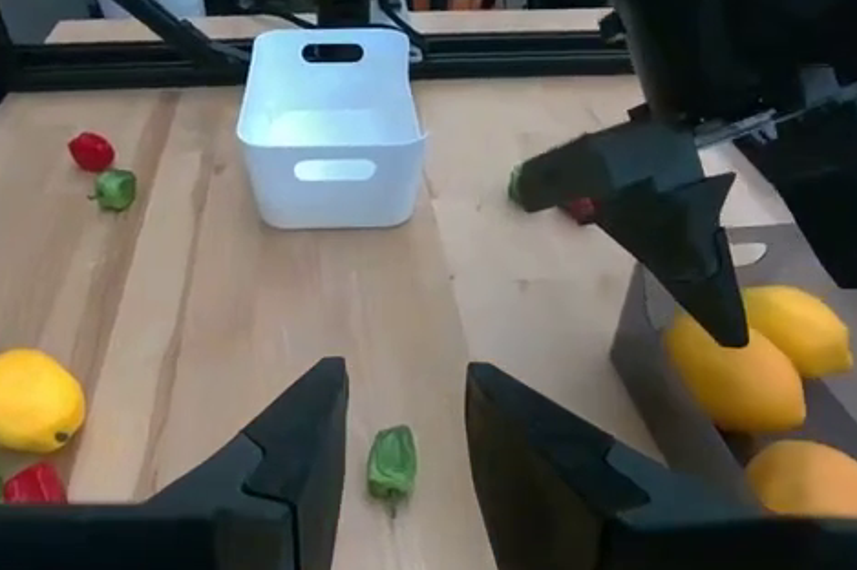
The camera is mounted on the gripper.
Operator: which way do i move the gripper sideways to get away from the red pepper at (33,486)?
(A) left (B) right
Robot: (B)
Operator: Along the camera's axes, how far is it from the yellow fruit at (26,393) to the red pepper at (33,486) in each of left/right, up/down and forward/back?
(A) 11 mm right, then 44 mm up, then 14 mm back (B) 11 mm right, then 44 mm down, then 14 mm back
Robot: (B)
